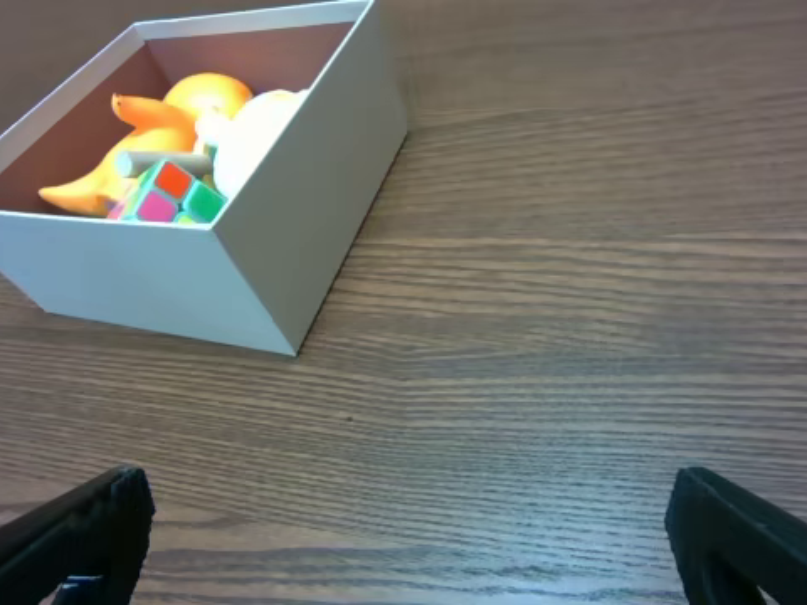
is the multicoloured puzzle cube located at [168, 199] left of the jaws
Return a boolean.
true
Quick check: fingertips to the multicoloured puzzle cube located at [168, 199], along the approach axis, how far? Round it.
20 cm
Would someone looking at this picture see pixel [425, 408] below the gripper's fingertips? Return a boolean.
false
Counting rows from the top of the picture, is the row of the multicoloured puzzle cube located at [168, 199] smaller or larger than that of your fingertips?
smaller
